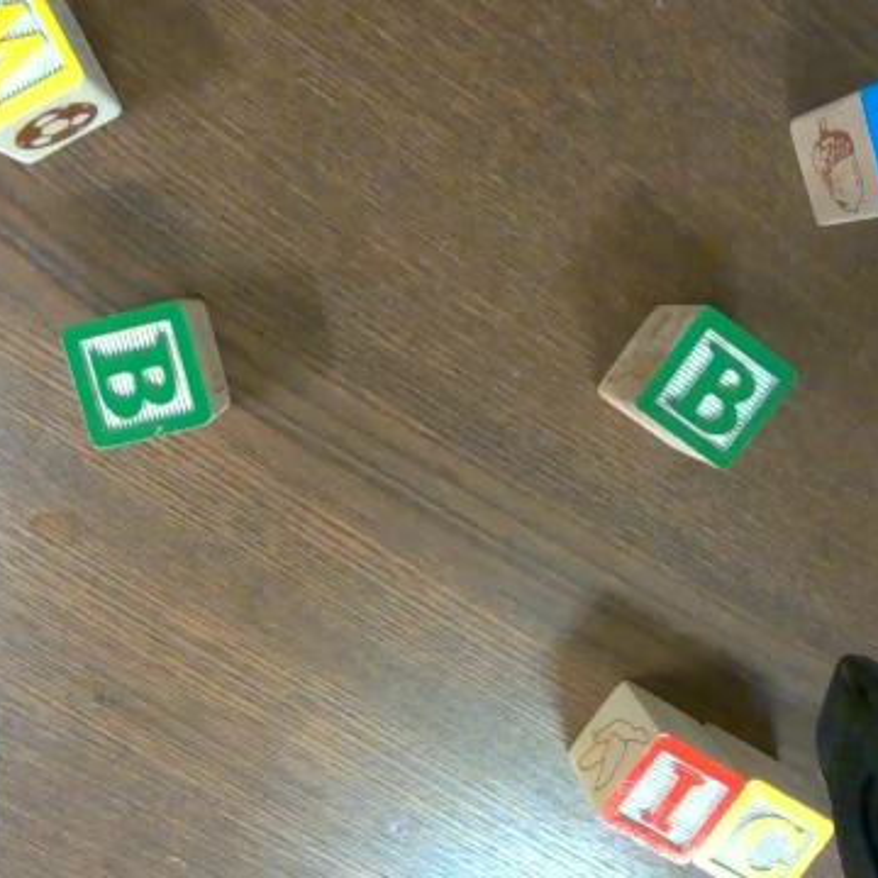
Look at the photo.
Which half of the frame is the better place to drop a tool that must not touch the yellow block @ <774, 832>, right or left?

left

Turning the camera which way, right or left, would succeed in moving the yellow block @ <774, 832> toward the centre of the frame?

right

